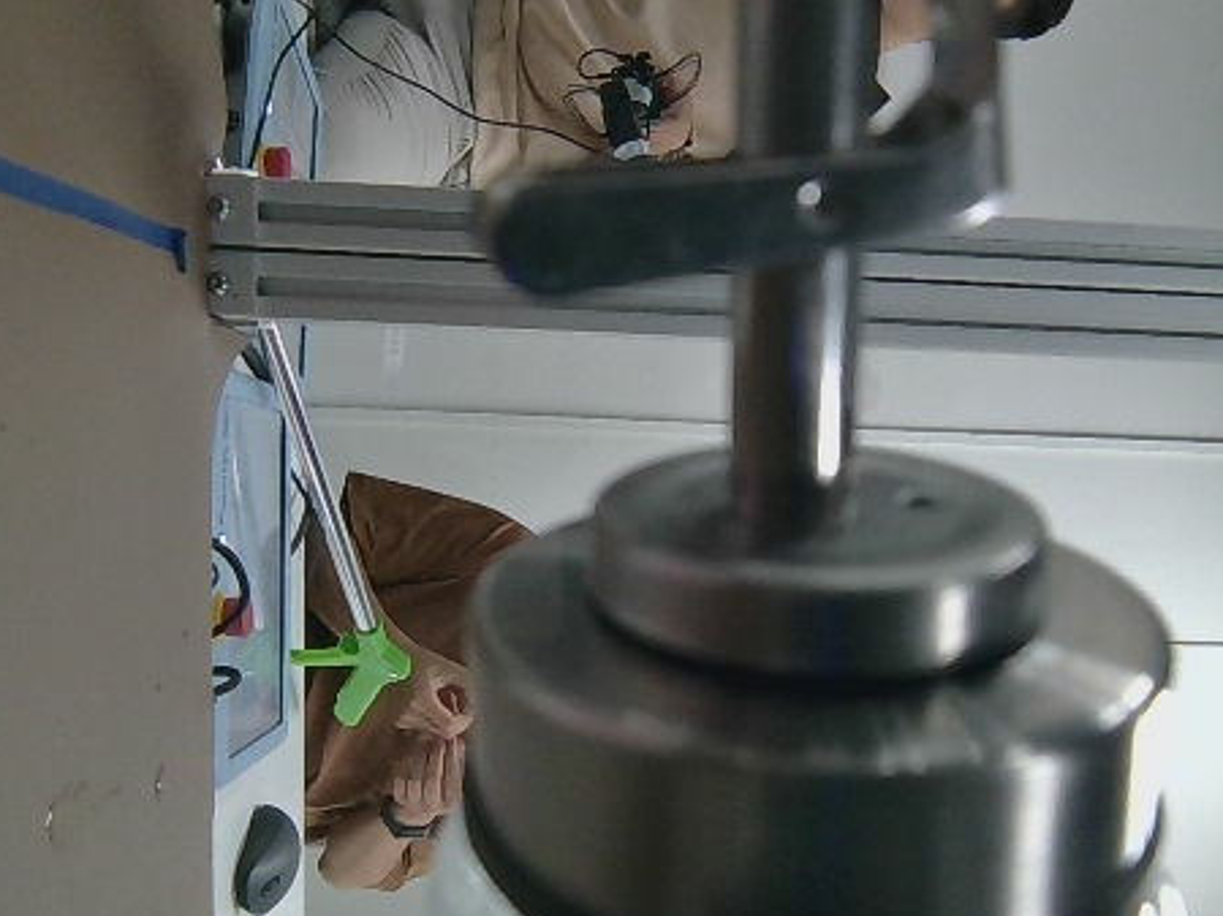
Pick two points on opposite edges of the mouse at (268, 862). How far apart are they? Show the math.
Actual span ≈ 8.8 cm
Edges: (253, 914), (282, 815)
Apparent span = √((282 − 253)² + (914 − 815)²) = 103 px
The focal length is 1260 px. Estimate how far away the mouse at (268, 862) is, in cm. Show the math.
Distance from the camera = focal length × actual span / apparent span = 1260 × 8.8 / 103 = 107.7 cm
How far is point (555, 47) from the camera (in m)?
1.585
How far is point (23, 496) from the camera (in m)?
0.391
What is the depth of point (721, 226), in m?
0.183
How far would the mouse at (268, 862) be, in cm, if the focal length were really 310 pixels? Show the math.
Distance from the camera = focal length × actual span / apparent span = 310 × 8.8 / 103 = 26.5 cm
